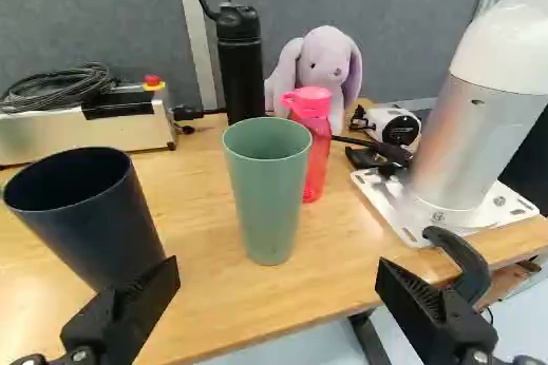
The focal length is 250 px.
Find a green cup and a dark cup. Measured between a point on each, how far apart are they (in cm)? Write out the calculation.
Green cup: at (268, 200), depth ≈ 24.6 cm
Dark cup: at (95, 213), depth ≈ 18.1 cm
Offset across the image ≈ 12.3 cm
Depth offset = 24.6 - 18.1 = 6.5 cm
Distance = √(offset across the image² + depth offset²) = √(12.3² + 6.5²) = 13.9 cm
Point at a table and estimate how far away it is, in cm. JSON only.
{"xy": [206, 301], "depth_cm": 29.5}
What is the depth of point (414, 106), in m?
0.931
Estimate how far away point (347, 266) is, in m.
0.333
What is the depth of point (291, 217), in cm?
28.0
